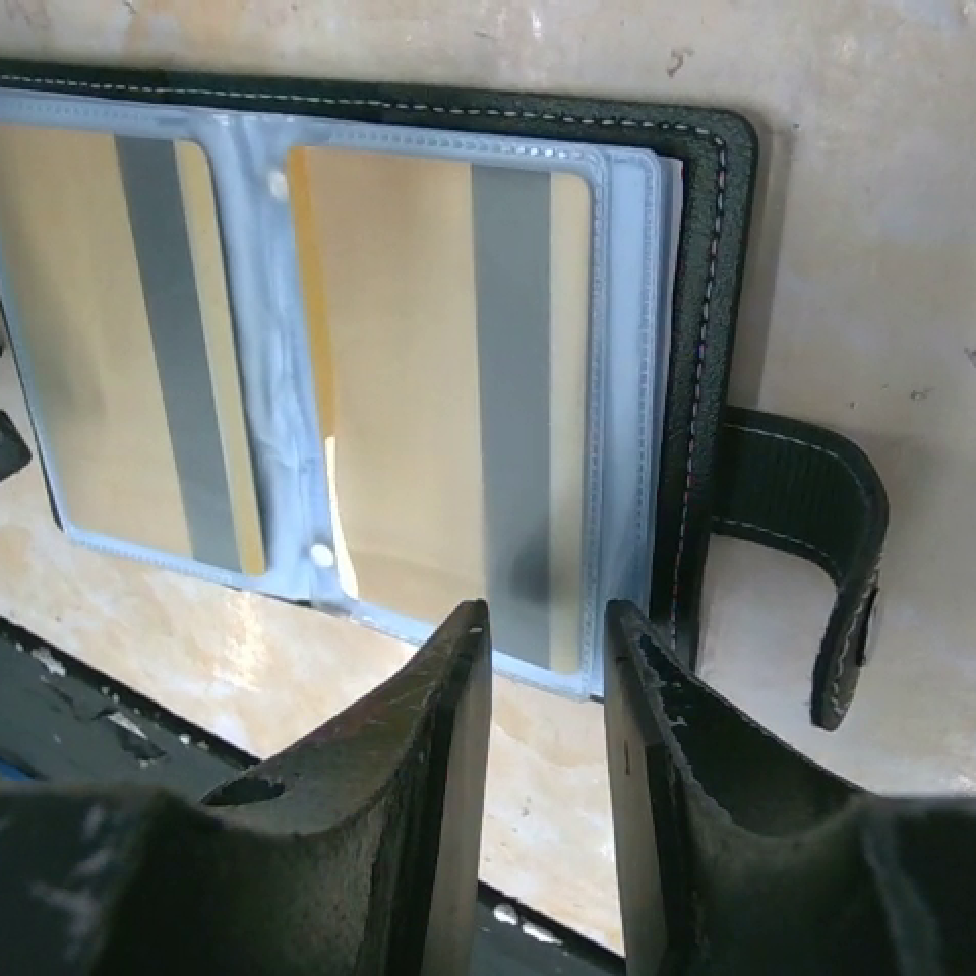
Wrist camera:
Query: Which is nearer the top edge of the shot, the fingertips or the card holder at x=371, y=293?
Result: The card holder at x=371, y=293
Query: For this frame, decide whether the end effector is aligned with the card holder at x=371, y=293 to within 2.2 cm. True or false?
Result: False
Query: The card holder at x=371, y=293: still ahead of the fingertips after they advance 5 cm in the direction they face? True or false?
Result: False
